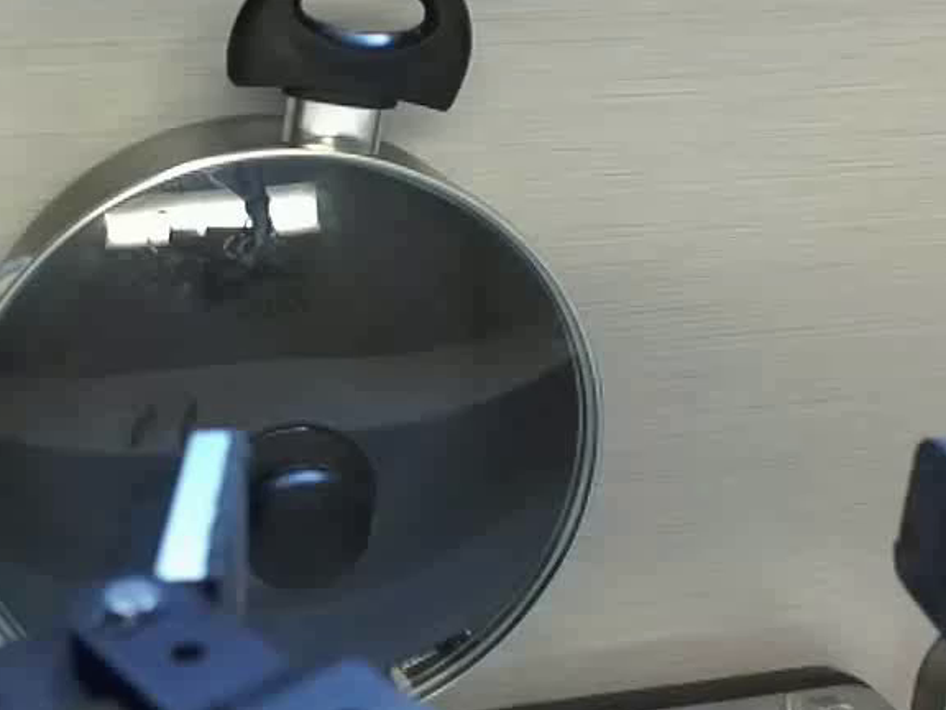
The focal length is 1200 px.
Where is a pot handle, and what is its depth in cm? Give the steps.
Position in the image: (367, 69)
Edge pixels: (243, 3), (471, 36)
Size in pixels = sqrt((471 - 243)^2 + (36 - 3)^2) = 230 px
Physical size: about 7.9 cm
Depth = focal length * physical size / size in pixels = 1200 * 7.9 / 230 = 41.2 cm
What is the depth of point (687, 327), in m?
0.610
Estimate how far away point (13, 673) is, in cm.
11.3
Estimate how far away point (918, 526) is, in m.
0.158
